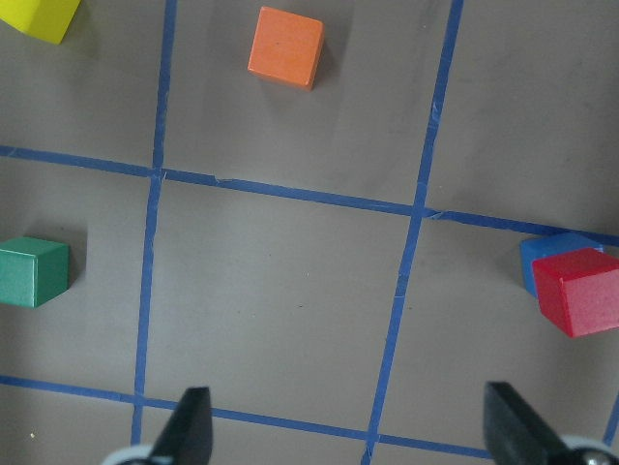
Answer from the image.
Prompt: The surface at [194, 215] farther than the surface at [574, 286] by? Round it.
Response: 0.10 meters

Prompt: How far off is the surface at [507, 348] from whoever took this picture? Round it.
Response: 0.44 meters

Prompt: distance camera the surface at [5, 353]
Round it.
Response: 0.47 meters

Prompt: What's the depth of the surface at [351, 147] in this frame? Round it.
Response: 0.41 meters

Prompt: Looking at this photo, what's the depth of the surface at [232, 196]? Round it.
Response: 0.42 meters

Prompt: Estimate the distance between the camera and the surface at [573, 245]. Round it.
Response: 0.38 meters

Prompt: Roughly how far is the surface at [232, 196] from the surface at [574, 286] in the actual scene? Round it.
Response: 0.29 meters

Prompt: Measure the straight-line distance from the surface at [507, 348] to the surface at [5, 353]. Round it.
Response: 0.51 meters

